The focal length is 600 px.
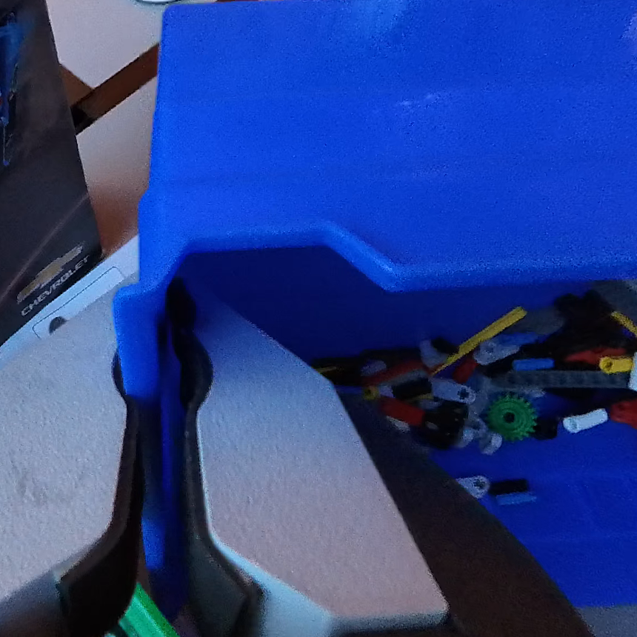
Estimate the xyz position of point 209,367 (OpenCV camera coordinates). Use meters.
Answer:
(-0.019, 0.008, 0.099)

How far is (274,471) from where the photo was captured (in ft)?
0.267

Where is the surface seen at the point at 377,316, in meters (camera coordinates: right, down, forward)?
(0.020, 0.000, 0.243)

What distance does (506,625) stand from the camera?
6.9 cm

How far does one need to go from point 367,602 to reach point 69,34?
41.5 centimetres

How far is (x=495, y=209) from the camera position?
0.099 metres

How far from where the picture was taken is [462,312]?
0.821ft

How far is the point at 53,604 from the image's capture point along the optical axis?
6.1 centimetres

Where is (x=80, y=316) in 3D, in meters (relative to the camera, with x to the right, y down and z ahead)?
(-0.045, 0.000, 0.106)

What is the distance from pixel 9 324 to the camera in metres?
0.267

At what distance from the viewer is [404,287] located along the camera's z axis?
0.289 ft

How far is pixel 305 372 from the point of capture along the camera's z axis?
10.2 centimetres

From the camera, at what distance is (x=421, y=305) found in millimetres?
243

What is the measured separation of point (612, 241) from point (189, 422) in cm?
6.6
